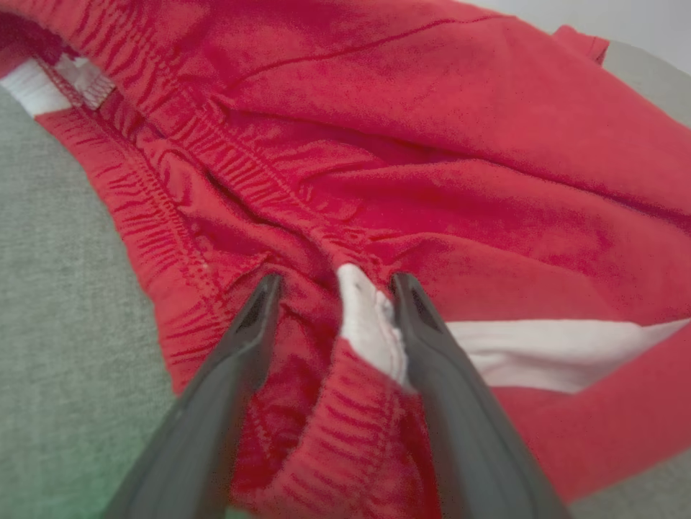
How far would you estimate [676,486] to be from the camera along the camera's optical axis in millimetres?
108

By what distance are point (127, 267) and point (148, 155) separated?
0.159 feet

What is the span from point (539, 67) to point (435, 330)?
0.132 m

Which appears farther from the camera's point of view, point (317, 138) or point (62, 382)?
point (317, 138)

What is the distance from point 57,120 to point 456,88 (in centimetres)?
15.9

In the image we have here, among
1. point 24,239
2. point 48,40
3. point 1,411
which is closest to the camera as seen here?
point 1,411

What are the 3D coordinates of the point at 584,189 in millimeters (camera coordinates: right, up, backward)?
(98, 29, -146)

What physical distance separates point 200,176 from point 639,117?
190 mm

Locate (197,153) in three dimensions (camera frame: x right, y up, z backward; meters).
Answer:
(-0.056, 0.041, -0.133)

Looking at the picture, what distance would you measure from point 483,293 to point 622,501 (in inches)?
3.02

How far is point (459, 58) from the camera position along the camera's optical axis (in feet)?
0.454

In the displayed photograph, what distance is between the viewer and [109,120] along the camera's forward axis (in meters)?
0.139

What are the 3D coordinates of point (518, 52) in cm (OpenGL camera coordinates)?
(7.2, 8.6, -14.8)

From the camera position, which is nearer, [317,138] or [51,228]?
[51,228]

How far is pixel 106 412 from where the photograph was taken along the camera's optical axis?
0.083 meters

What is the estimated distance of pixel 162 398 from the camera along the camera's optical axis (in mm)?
88

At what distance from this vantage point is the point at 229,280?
0.356ft

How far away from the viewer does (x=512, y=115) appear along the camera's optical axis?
0.472ft

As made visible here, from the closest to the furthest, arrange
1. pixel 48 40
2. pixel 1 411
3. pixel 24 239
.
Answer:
1. pixel 1 411
2. pixel 24 239
3. pixel 48 40

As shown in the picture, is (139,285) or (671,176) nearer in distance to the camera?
(139,285)

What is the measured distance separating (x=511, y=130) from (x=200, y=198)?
0.122 metres

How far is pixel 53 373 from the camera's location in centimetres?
8.5

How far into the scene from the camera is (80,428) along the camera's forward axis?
0.262 ft
